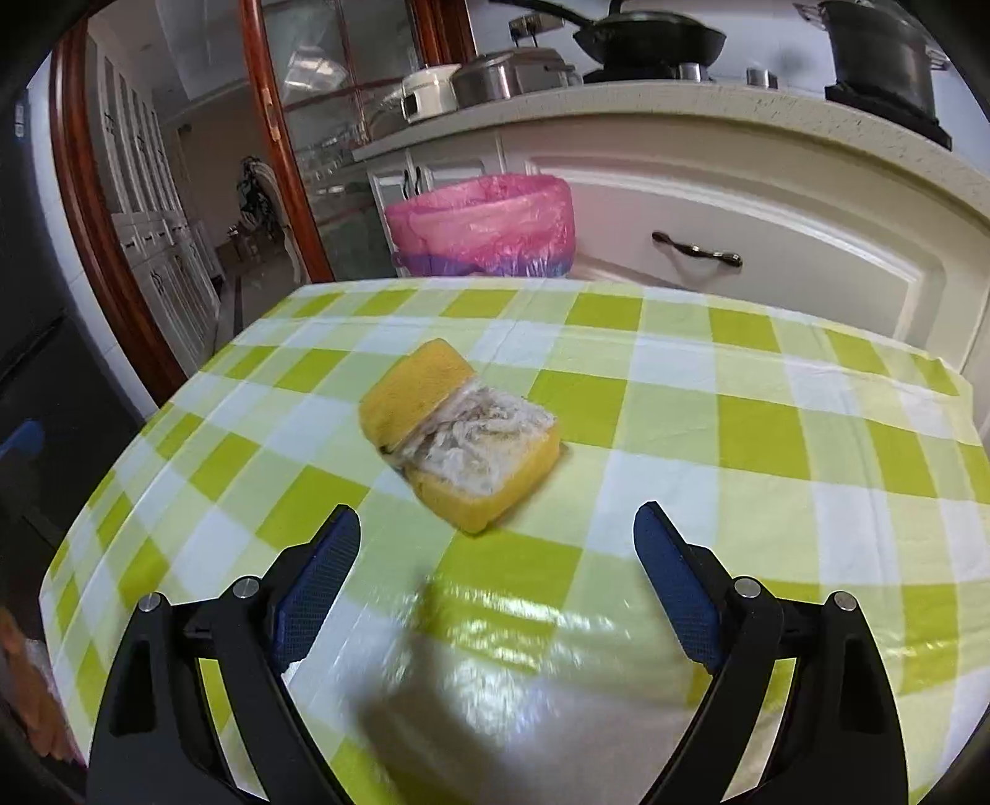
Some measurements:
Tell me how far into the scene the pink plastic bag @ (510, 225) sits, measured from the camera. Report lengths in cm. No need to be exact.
38 cm
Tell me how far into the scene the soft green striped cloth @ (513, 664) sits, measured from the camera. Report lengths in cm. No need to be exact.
12 cm
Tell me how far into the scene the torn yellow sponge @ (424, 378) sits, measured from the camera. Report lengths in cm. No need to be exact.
15 cm
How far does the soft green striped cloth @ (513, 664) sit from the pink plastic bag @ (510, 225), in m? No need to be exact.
0.39 m
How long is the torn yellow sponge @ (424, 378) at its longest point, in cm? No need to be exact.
5 cm
